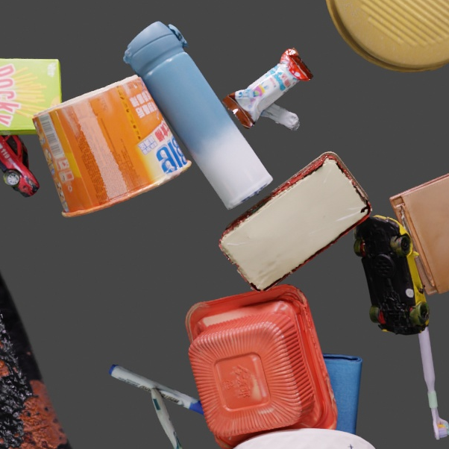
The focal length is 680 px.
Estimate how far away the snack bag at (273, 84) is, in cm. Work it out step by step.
Edges: (242, 124), (310, 71)
Real span across the line of sight ≈ 9.9 cm
Span in pixels = √((310 − 242)² + (124 − 71)²) = 86 px
Distance = focal length × real span / span in pixels = 680 × 9.9 / 86 = 78.3 cm
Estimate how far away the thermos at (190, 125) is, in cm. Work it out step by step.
Edges: (143, 29), (255, 195)
Real span across the line of sight ≈ 22.7 cm
Span in pixels = √((255 − 143)² + (195 − 29)²) = 200 px
Distance = focal length × real span / span in pixels = 680 × 22.7 / 200 = 77.2 cm
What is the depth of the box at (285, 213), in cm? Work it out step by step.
Edges: (235, 267), (354, 179)
Real span across the line of sight ≈ 17.1 cm
Span in pixels = √((354 − 235)² + (267 − 179)²) = 148 px
Distance = focal length × real span / span in pixels = 680 × 17.1 / 148 = 78.6 cm
